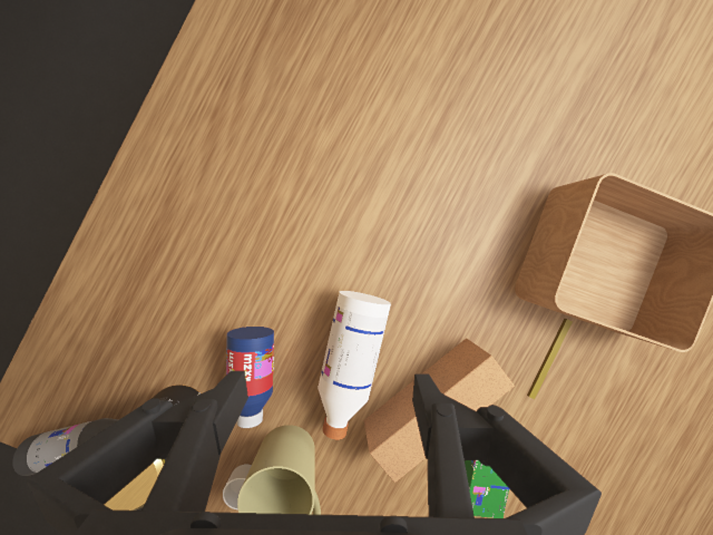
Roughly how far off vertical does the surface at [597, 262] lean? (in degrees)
90
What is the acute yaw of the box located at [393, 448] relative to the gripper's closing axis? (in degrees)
39
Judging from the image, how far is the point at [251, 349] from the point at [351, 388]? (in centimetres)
12.0
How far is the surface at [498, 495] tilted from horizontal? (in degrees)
0
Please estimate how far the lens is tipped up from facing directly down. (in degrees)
6
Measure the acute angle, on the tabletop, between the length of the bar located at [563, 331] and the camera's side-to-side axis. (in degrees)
65
